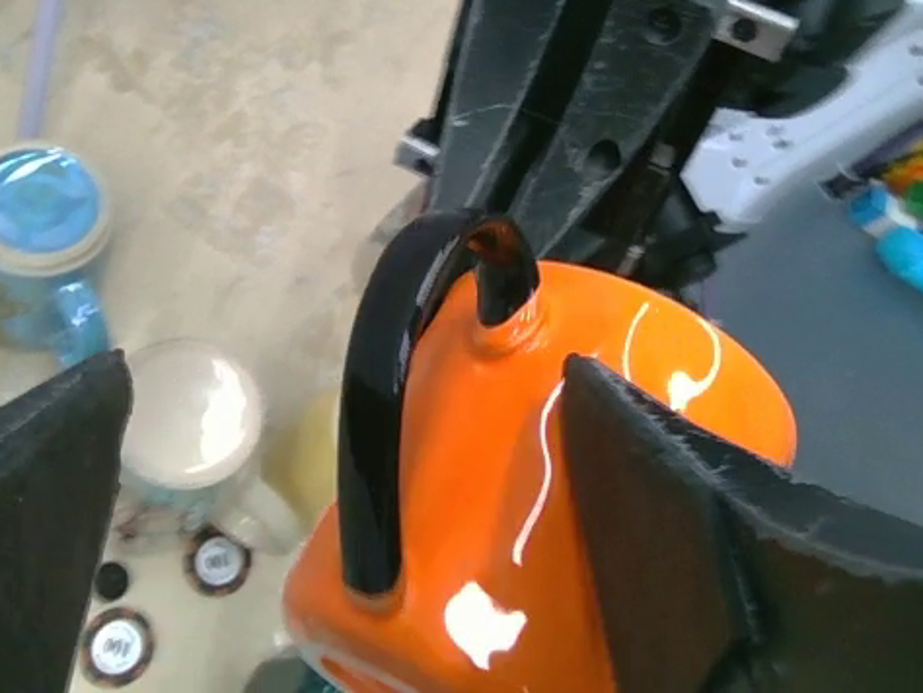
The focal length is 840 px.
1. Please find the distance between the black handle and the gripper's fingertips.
3.9 centimetres
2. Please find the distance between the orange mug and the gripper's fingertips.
4.0 centimetres
